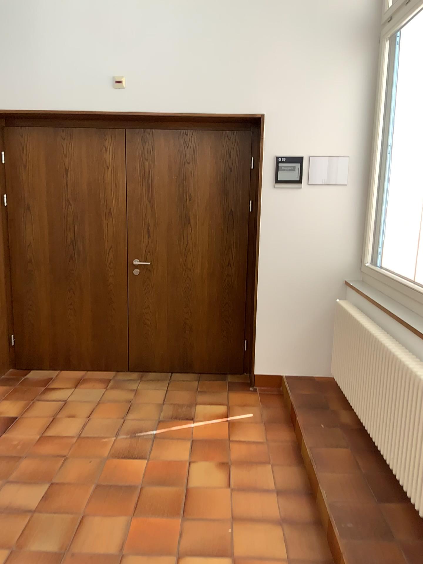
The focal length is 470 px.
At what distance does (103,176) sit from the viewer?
12.9ft

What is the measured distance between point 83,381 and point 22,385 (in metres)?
0.49

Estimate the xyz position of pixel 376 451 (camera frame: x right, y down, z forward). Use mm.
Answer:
(959, 1015, 2709)

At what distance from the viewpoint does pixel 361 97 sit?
139 inches

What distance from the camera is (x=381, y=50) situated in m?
3.48

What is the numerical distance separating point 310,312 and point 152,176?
1.74m

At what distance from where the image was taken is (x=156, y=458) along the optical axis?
2840 mm

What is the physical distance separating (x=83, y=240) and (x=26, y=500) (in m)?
2.19

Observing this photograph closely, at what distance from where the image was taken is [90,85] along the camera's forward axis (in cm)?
358

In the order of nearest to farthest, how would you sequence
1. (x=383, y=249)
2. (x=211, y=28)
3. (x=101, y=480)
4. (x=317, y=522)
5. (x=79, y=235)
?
1. (x=317, y=522)
2. (x=101, y=480)
3. (x=211, y=28)
4. (x=383, y=249)
5. (x=79, y=235)

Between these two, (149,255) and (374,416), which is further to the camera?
(149,255)

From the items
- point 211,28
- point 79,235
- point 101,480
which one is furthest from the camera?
point 79,235

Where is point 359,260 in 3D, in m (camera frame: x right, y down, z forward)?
(1.19, -0.13, 3.76)

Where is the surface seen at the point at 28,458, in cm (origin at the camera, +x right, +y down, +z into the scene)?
(-108, 109, 280)

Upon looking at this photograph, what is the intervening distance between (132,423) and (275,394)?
1182mm

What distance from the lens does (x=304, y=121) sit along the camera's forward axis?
3.58 metres

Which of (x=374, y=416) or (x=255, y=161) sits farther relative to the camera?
(x=255, y=161)

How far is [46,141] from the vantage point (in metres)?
3.92

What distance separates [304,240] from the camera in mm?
3746

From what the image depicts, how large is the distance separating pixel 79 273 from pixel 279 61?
2.37m

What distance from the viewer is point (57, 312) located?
4.17m

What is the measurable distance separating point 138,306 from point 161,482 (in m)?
1.80

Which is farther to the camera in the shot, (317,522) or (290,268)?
(290,268)
